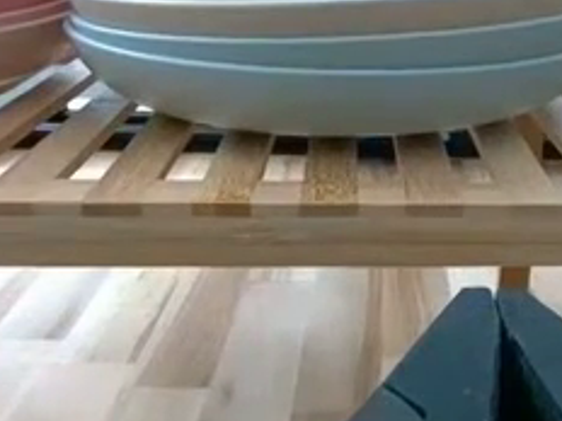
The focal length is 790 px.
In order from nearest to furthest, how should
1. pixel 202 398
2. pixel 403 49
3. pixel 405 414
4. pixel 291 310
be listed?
pixel 405 414 < pixel 403 49 < pixel 202 398 < pixel 291 310

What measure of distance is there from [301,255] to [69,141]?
3.51 inches

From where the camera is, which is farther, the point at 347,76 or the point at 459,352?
the point at 347,76

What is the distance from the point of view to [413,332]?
46.0 centimetres

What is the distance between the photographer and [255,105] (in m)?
0.225

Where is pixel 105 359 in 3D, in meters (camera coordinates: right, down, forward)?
(-0.093, 0.081, 0.454)

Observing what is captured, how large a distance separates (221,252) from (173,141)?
0.170 ft

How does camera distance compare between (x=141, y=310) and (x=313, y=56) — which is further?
(x=141, y=310)

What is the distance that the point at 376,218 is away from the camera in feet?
0.673

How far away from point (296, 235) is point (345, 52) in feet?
0.166

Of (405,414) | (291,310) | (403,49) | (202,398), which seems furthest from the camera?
(291,310)

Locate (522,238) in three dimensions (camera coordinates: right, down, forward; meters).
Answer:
(0.065, 0.008, 0.204)

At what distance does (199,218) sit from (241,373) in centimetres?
24.1

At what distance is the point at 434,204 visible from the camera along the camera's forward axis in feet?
0.666

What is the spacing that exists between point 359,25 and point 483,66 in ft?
0.128

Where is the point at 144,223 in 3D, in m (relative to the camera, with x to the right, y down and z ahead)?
(-0.034, 0.003, 0.211)

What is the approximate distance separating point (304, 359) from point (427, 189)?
24.9cm

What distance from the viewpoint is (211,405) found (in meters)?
0.408

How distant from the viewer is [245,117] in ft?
0.757

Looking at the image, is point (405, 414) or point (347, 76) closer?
point (405, 414)

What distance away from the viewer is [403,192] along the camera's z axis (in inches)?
8.27

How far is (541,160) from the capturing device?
235mm

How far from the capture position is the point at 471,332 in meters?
0.085
